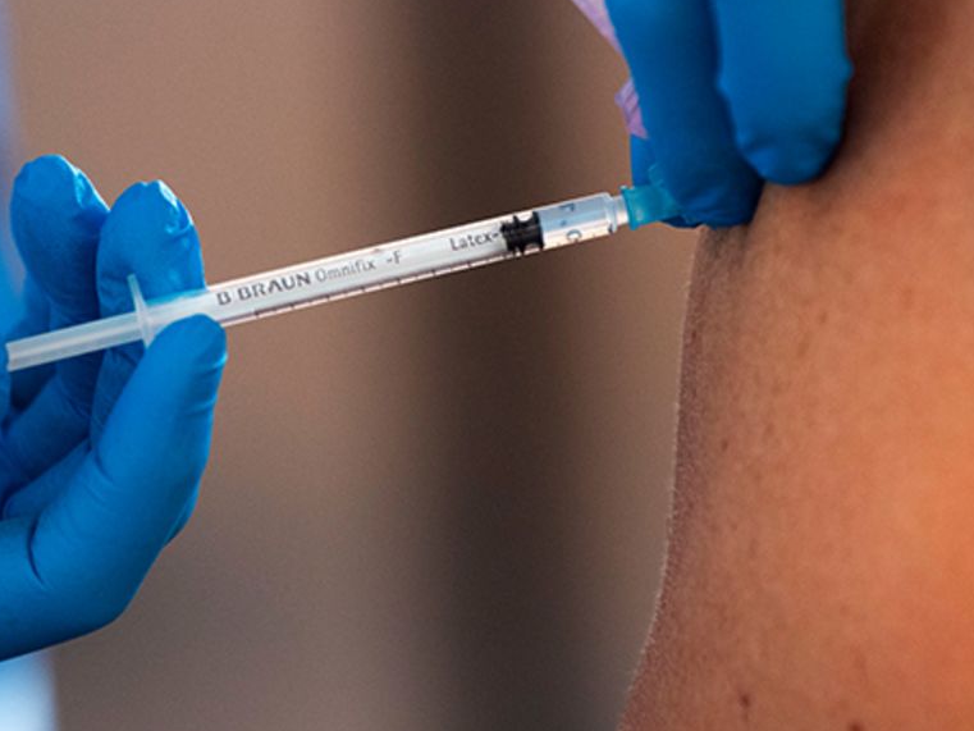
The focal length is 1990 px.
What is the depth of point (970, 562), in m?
0.227
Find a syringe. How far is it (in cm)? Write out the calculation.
Position in the image: (356, 269)
Edge pixels: (7, 348), (671, 201)
Size in the image = √((671 − 7)² + (348 − 201)²) = 680 px
Physical size ≈ 10.5 cm
Distance from the camera = focal length × physical size ÷ size in the image = 1990 × 10.5 ÷ 680 = 30.7 cm
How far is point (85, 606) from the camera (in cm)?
29.3
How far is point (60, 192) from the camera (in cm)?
32.3
